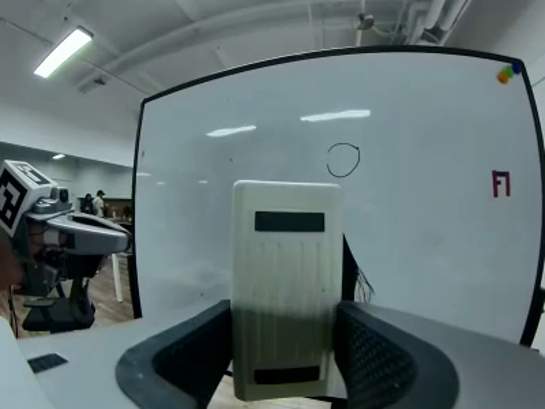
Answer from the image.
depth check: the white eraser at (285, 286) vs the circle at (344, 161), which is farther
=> circle
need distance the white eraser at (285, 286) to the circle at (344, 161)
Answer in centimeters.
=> 40.0
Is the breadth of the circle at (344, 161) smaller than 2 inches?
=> No.
